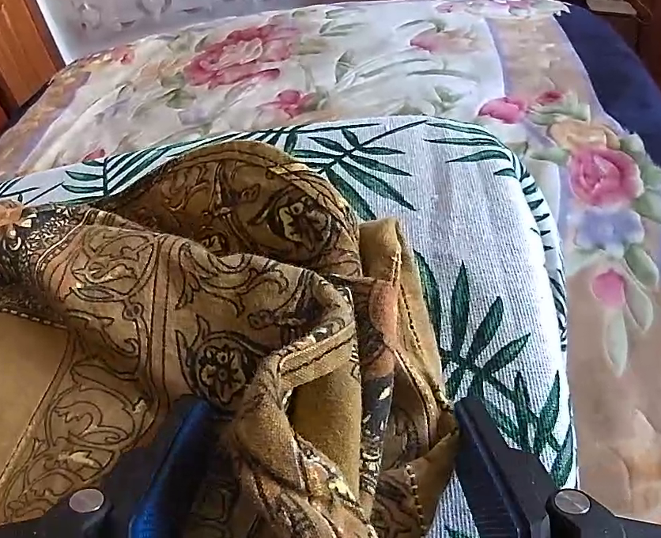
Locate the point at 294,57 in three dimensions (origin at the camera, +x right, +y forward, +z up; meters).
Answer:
(-0.073, 0.942, 0.429)

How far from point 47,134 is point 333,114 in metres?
0.626

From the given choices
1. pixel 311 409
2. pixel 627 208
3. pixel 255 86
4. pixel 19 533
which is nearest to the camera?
pixel 19 533

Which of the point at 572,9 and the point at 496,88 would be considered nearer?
the point at 496,88

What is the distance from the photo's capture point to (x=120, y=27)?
179.5 centimetres

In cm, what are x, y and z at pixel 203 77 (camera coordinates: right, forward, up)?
(-26.1, 94.7, 39.4)

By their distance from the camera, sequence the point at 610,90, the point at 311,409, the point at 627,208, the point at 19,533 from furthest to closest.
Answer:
the point at 610,90 → the point at 627,208 → the point at 311,409 → the point at 19,533

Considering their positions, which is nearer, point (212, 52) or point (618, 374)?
point (618, 374)

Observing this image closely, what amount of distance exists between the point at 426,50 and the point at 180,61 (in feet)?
1.834

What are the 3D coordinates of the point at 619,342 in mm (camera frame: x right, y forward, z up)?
(274, 410, -67)

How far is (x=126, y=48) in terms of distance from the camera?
117.5 centimetres

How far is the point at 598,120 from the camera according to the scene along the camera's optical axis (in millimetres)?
658

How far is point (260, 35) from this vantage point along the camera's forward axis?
1.059m

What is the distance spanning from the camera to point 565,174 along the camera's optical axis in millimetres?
584

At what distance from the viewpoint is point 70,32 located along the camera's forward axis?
1.810 metres

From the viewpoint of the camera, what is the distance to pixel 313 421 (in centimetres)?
9.7

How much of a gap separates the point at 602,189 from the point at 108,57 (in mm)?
1213

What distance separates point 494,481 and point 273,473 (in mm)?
41

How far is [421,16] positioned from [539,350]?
1058 mm

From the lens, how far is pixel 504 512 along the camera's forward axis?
7.5 centimetres

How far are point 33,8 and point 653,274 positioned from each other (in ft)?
7.630

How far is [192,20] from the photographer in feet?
5.783

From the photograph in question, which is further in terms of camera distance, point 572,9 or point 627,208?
point 572,9
